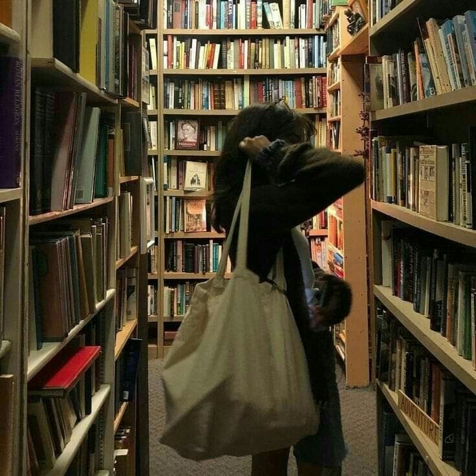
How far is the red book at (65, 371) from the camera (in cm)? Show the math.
Edge pixels: (38, 395), (92, 345)
True size ≈ 17.2 cm
Size in the image = √((92 − 38)² + (395 − 345)²) = 74 px
Focal length ≈ 570 px
Depth = focal length × true size / size in the image = 570 × 17.2 / 74 = 132.5 cm
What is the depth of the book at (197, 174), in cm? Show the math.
Edge pixels: (195, 161), (195, 191)
True size ≈ 21.1 cm
Size in the image = 191 − 161 = 30 px
Depth = focal length × true size / size in the image = 570 × 21.1 / 30 = 400.9 cm
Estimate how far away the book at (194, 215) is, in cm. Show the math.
Edge pixels: (195, 198), (195, 232)
True size ≈ 23.9 cm
Size in the image = 232 − 198 = 34 px
Depth = focal length × true size / size in the image = 570 × 23.9 / 34 = 400.7 cm
